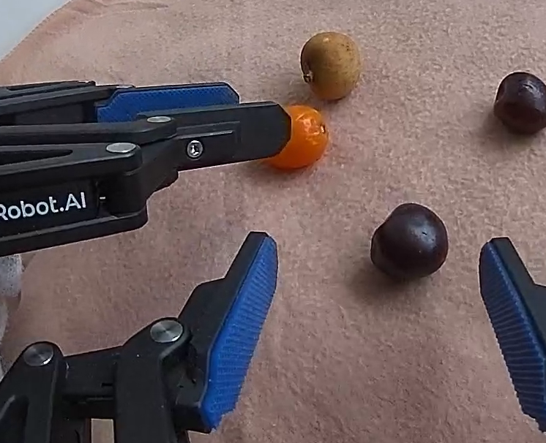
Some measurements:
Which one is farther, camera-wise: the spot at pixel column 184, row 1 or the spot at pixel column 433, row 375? It would be the spot at pixel column 184, row 1.
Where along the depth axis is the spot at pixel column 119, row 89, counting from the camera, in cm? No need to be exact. I'd estimate 17 cm.
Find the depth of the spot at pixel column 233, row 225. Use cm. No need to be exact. That's 17 cm.
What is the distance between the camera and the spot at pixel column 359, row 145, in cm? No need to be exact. It's roughly 18 cm from the lens.
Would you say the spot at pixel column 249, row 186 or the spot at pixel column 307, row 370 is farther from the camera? The spot at pixel column 249, row 186 is farther.
